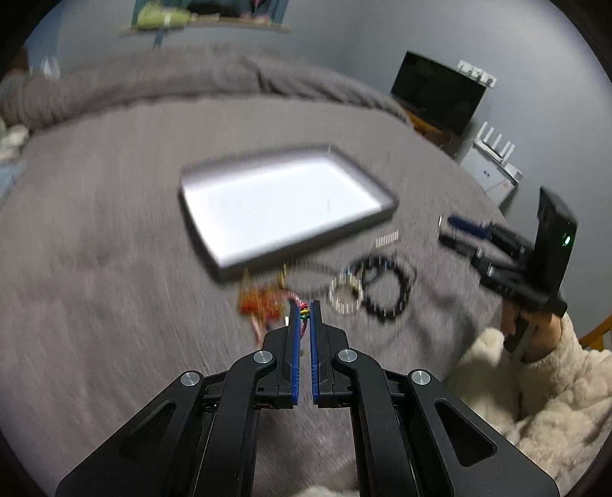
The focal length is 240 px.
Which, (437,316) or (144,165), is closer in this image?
(437,316)

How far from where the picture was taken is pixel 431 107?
4.212 feet

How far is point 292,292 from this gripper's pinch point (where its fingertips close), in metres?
0.117

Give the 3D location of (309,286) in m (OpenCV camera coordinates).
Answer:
(0.004, 0.038, 0.257)

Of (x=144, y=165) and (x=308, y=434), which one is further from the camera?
(x=144, y=165)

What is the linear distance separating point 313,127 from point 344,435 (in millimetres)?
650

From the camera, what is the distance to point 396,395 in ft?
0.215

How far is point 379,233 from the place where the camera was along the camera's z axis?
1.122 feet

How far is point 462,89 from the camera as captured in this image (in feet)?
3.339

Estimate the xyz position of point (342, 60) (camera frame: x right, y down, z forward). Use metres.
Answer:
(0.412, -2.188, 2.006)

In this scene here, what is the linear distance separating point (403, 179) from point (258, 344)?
46.1 centimetres

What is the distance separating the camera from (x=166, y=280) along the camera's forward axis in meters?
0.214

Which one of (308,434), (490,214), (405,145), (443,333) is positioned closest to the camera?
(308,434)

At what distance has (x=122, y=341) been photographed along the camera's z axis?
15.6cm

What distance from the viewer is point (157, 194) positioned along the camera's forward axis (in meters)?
0.295

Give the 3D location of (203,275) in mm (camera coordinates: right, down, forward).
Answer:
(-108, 25, 231)

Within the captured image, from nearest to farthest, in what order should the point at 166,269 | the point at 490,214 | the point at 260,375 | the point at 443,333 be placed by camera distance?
the point at 260,375 < the point at 166,269 < the point at 443,333 < the point at 490,214

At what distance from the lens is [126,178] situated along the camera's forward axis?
299 mm

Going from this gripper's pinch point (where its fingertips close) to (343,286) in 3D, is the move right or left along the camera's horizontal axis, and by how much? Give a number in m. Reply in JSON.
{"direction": "right", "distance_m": 0.043}

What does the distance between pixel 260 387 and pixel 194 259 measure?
0.208 metres

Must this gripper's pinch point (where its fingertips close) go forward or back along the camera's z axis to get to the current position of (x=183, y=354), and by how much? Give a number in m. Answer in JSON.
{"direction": "forward", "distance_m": 0.038}

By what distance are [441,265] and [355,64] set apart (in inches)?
101.25

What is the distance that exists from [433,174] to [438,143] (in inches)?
45.06

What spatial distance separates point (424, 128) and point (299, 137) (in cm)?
122.2

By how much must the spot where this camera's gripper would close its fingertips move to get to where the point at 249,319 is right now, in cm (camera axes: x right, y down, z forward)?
(-5.3, 2.8, 8.1)

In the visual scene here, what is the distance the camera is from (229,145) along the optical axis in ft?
1.377

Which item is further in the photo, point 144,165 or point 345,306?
point 144,165
